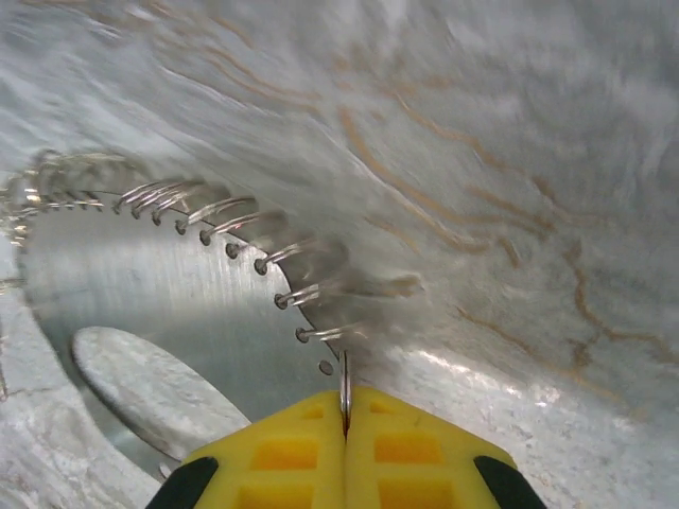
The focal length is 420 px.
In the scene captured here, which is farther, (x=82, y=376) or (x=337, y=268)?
(x=82, y=376)

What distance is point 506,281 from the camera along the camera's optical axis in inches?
4.06

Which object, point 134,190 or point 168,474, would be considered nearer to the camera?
point 134,190

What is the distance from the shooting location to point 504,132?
9.6 cm

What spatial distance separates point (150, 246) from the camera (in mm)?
148

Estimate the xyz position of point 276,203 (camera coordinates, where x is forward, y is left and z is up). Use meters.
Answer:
(0.125, 0.019, 0.016)

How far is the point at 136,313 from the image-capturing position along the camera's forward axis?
160 millimetres

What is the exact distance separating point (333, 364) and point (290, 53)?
90 millimetres

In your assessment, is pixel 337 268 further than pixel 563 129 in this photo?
Yes

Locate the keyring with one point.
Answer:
(213,227)

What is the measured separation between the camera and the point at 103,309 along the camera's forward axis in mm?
168

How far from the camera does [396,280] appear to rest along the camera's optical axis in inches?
4.52

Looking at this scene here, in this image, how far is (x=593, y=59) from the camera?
0.284 feet

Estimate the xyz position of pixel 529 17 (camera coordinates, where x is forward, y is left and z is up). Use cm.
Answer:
(9.0, -4.1, 5.2)

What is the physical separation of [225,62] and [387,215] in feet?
0.219

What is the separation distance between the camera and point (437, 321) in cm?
11.3

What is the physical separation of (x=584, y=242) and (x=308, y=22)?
0.291 ft

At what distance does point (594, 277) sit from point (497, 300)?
22 mm
